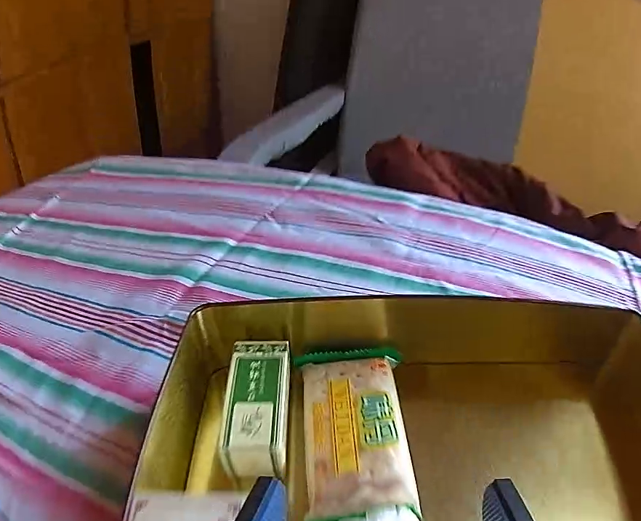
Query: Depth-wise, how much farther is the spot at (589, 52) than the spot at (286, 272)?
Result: About 37.1 centimeters.
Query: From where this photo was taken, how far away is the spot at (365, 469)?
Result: About 18.4 centimeters.
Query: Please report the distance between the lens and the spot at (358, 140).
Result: About 96.3 centimeters.
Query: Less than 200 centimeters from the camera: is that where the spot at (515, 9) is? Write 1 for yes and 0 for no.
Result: 1
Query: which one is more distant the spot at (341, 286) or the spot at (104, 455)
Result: The spot at (341, 286).
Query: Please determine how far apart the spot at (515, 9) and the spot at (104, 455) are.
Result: About 97.3 centimeters.
